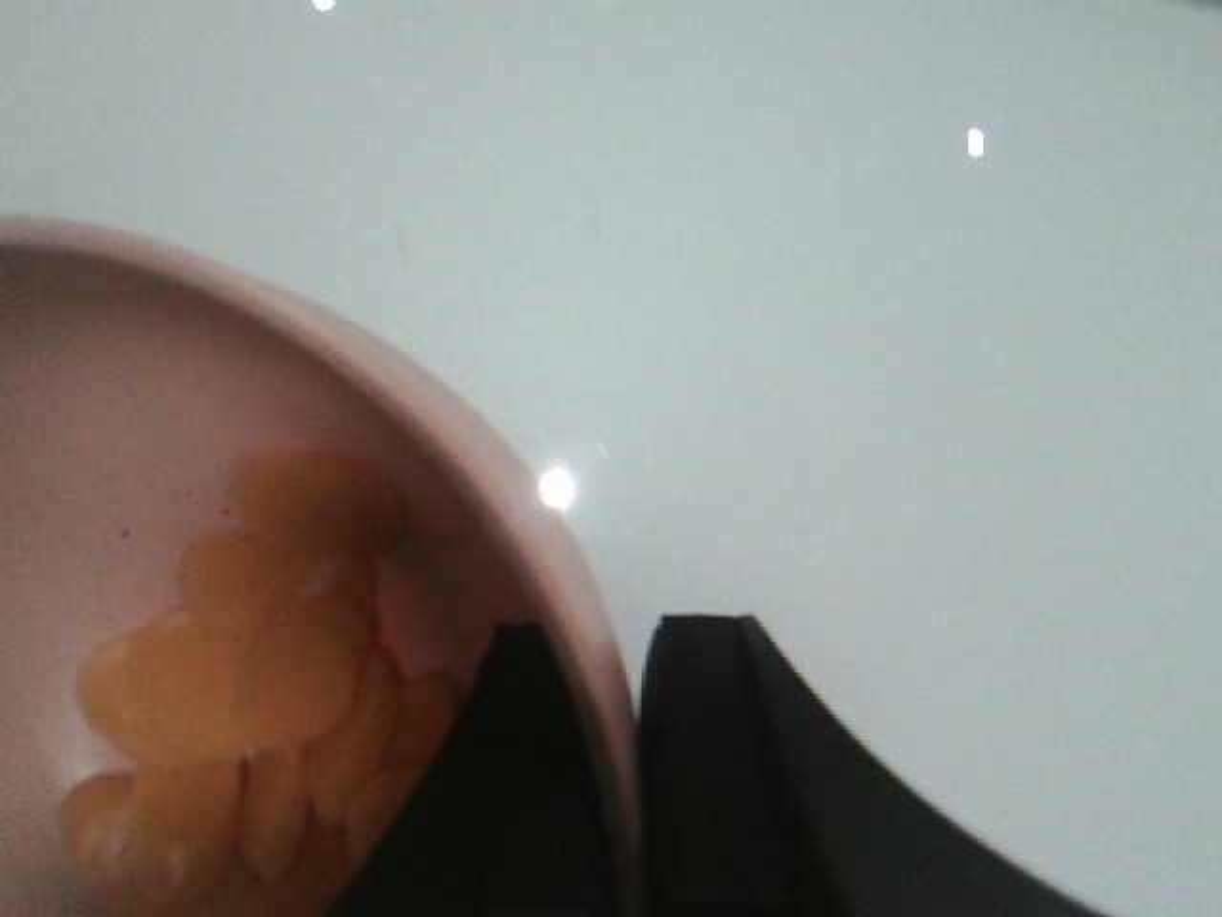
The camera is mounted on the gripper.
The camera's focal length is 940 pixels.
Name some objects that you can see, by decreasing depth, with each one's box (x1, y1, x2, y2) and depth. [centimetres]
- orange segment: [307, 650, 401, 823]; 14.7 cm
- orange segment: [237, 598, 374, 749]; 14.7 cm
- orange segment: [239, 749, 309, 881]; 14.6 cm
- orange segment: [386, 672, 458, 768]; 14.5 cm
- orange segment: [76, 634, 191, 766]; 14.4 cm
- orange segment: [344, 770, 422, 864]; 14.4 cm
- orange segment: [132, 611, 250, 760]; 14.4 cm
- orange segment: [179, 531, 294, 636]; 14.3 cm
- orange segment: [61, 764, 241, 913]; 14.2 cm
- orange segment: [239, 451, 409, 554]; 14.0 cm

